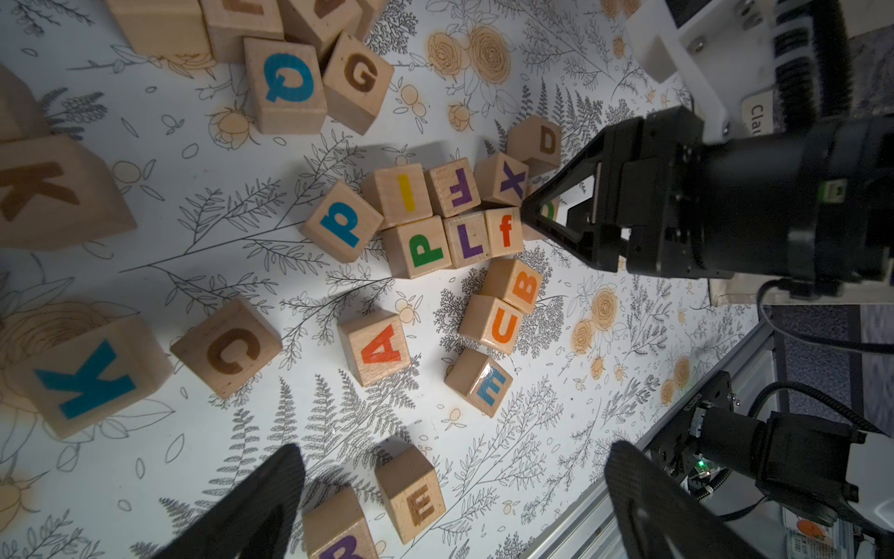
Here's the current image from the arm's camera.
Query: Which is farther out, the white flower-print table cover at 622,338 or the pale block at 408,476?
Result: The white flower-print table cover.
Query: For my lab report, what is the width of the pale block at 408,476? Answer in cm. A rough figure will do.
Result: About 3 centimeters.
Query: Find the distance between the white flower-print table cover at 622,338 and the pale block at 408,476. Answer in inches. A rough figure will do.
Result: About 10 inches.
